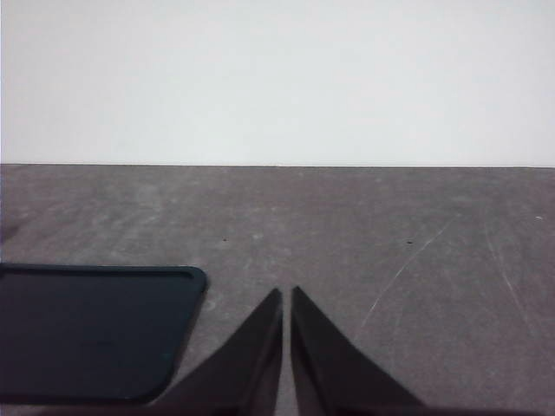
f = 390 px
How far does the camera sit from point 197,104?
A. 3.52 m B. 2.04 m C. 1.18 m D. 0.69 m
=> D
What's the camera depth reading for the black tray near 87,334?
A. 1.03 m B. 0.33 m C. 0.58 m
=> B
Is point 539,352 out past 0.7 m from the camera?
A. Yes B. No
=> B
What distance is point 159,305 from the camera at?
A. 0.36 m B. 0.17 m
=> A
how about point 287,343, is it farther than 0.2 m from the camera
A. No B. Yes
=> B
